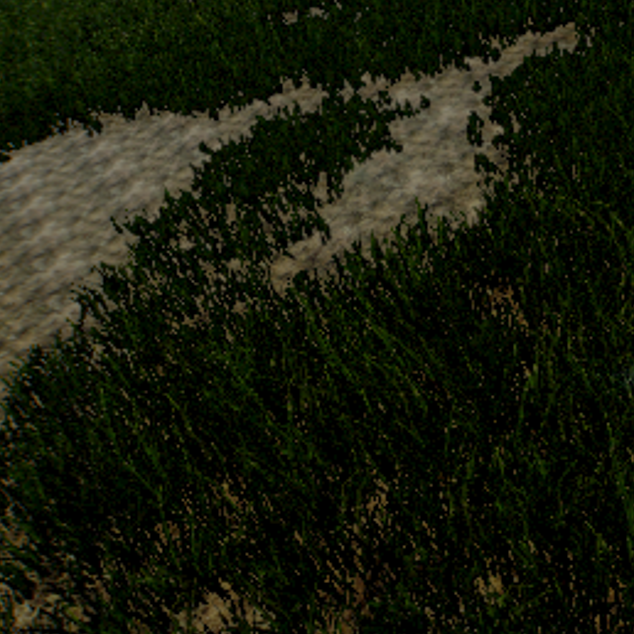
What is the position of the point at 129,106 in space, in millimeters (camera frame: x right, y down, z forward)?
(-2506, -2982, 11549)

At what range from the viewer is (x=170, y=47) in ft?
44.0

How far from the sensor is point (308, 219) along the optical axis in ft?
22.7

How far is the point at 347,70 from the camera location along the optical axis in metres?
9.90

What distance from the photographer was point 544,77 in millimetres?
7504

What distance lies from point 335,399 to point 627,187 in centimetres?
284

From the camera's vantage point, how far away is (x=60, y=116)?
40.9 ft

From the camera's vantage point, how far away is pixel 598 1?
8.76 m

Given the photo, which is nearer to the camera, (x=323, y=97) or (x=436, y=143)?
(x=436, y=143)

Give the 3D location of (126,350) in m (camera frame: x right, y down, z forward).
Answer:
(-1.39, 0.22, 6.55)

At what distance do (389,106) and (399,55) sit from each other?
3.49 ft

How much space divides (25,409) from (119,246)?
2.43m

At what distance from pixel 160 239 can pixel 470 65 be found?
417 cm

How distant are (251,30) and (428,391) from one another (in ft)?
30.4

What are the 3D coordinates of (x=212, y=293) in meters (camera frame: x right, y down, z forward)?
(-0.77, -0.21, 6.55)

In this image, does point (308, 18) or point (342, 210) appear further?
point (308, 18)

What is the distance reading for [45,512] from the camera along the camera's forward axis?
16.2ft

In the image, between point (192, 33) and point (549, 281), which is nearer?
point (549, 281)

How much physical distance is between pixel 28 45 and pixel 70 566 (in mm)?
13830

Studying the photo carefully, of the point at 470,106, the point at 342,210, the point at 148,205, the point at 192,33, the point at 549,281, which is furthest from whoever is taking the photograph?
the point at 192,33

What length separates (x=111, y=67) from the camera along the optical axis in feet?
40.4

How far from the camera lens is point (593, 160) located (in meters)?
5.53

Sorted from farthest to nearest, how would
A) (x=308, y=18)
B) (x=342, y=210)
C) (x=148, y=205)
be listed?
(x=308, y=18), (x=148, y=205), (x=342, y=210)
